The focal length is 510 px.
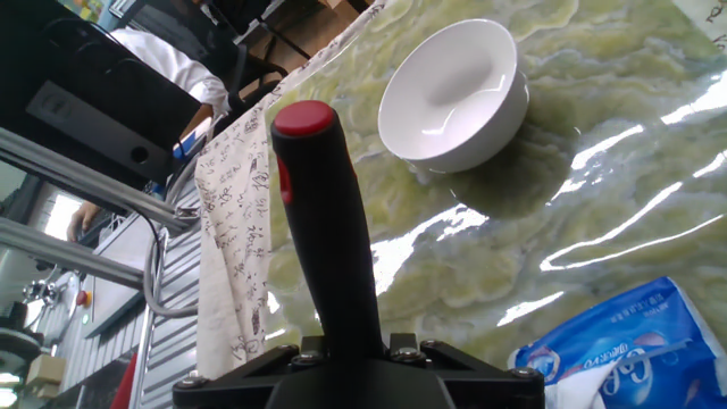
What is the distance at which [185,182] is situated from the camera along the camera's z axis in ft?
3.65

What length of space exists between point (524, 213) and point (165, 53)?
1.33 m

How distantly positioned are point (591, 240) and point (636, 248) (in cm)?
3.9

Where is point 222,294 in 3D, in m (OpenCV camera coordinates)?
(-0.223, 0.146, 0.790)

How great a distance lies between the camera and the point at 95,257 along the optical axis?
983 mm

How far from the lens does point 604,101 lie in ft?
1.70

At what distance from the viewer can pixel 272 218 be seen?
0.82m

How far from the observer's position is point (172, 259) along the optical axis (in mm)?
1007

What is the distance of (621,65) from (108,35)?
1.12 m

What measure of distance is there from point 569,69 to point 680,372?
34.0 centimetres

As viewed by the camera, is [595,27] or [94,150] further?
[94,150]

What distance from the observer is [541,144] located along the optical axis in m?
0.55

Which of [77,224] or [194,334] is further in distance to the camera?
[77,224]

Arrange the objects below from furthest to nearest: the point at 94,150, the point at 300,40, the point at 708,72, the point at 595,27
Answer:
the point at 300,40
the point at 94,150
the point at 595,27
the point at 708,72

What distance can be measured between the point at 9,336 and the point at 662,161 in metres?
1.36

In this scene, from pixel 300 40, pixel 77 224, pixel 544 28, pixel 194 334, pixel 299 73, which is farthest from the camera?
pixel 300 40

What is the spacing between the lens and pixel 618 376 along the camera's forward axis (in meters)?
0.36

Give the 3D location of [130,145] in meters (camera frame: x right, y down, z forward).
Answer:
(-0.556, -0.126, 1.210)

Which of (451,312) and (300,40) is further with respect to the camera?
(300,40)

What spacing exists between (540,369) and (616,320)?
71 mm

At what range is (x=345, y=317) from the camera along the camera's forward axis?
139 mm

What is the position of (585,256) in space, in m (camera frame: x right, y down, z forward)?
(0.196, 0.051, 0.463)

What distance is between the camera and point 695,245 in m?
0.41
